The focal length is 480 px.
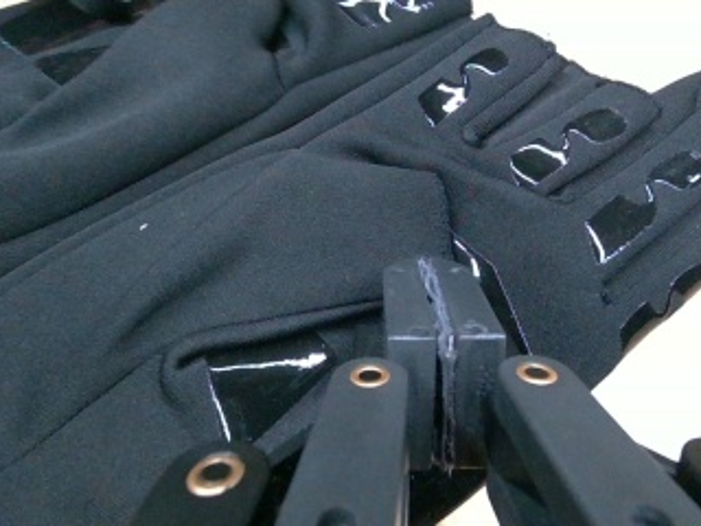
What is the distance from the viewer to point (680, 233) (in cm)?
11.5

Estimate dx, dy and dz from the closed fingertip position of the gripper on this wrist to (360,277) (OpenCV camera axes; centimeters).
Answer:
(-1.4, -0.3, 0.3)

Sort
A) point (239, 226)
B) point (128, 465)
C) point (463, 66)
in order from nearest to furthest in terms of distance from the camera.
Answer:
point (128, 465)
point (239, 226)
point (463, 66)

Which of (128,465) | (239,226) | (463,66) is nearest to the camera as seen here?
(128,465)

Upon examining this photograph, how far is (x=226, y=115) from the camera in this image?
0.148 metres

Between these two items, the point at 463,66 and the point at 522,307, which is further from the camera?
the point at 463,66

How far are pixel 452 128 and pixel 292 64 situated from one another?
5.7 centimetres

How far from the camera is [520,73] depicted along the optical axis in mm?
148

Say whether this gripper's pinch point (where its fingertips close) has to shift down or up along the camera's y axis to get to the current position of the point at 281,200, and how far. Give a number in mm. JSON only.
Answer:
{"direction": "up", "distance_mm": 23}

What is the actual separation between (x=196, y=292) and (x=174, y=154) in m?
0.049

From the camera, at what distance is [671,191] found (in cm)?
12.0

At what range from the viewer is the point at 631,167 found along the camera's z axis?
4.98 inches

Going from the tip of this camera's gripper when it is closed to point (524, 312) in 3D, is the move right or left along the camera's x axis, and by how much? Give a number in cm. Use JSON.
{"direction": "right", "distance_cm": 2.5}

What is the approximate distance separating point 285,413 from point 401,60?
12.0 centimetres

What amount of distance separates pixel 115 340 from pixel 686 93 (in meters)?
0.173

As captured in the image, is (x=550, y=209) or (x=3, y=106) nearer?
(x=550, y=209)

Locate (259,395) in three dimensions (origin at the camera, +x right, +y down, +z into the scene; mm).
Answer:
(-19, 29, 104)

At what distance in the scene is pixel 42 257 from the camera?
128 mm

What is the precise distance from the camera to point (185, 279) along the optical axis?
0.117m

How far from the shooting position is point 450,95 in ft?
0.478

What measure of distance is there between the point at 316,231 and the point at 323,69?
6.6 cm

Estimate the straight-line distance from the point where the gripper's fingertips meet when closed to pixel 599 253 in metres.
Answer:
0.045

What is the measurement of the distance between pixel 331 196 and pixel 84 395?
7.4cm

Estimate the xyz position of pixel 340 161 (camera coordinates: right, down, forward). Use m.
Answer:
(-0.003, -0.029, 0.135)

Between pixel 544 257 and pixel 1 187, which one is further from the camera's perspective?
pixel 1 187

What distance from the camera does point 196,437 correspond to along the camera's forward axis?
10.1 cm

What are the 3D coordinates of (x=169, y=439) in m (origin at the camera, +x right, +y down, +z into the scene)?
(-0.038, 0.037, 0.102)
